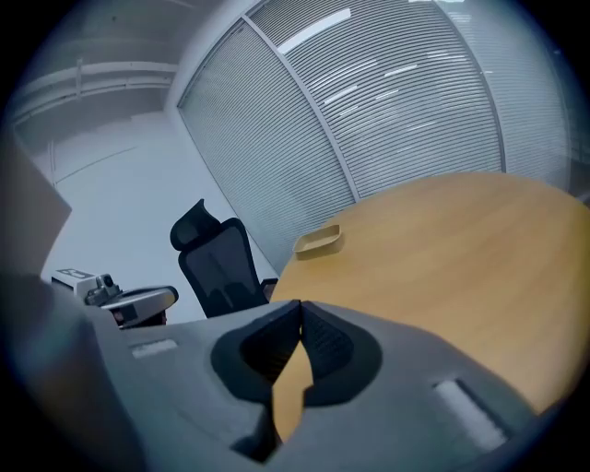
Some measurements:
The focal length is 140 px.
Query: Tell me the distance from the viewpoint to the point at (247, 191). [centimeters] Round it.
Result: 126 cm
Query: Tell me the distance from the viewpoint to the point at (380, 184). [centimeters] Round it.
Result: 83 cm
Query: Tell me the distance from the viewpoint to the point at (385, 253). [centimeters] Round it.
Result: 34 cm
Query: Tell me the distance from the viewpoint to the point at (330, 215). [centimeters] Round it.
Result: 109 cm
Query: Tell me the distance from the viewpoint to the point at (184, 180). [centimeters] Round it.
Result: 108 cm
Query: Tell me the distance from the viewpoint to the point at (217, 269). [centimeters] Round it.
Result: 70 cm
